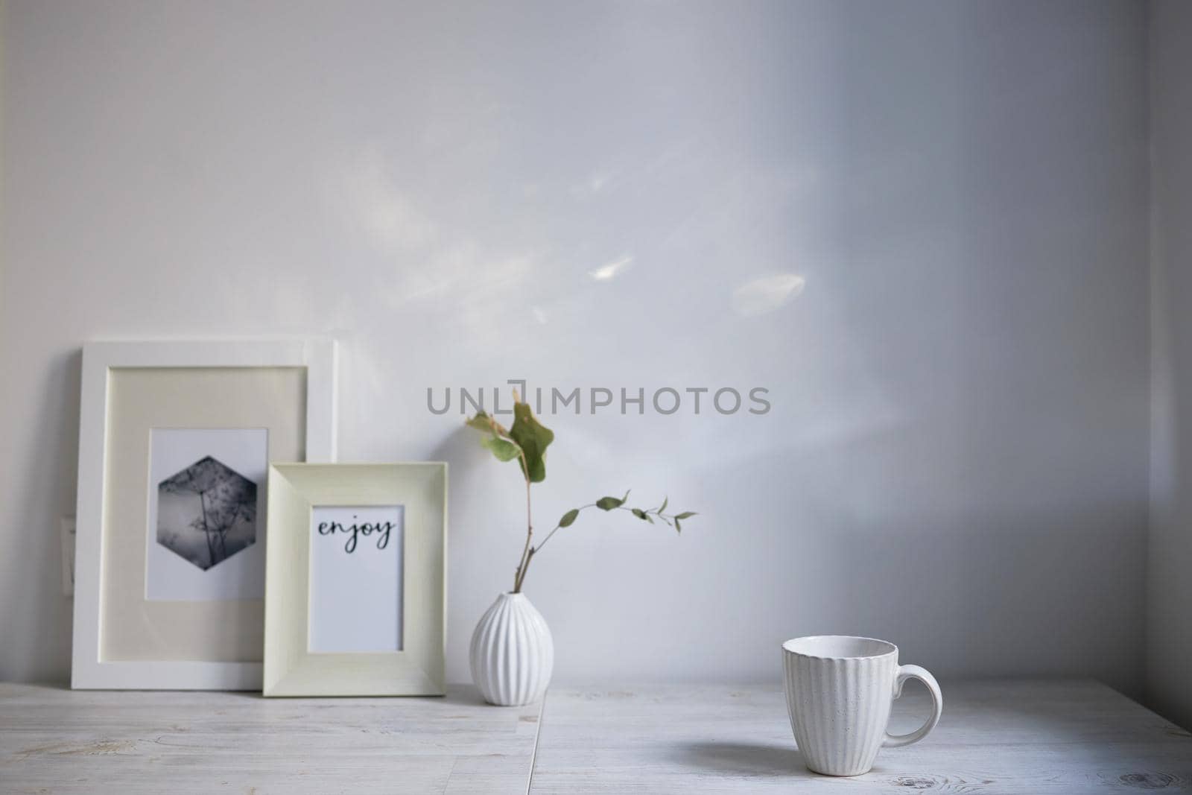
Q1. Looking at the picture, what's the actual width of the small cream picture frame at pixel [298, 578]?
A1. Approx. 16.2cm.

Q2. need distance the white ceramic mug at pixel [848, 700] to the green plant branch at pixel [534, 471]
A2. Approx. 36.0cm.

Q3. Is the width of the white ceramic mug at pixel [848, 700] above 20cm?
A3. No.

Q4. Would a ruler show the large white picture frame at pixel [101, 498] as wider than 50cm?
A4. No.

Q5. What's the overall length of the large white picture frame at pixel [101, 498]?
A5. Approx. 34.7cm.

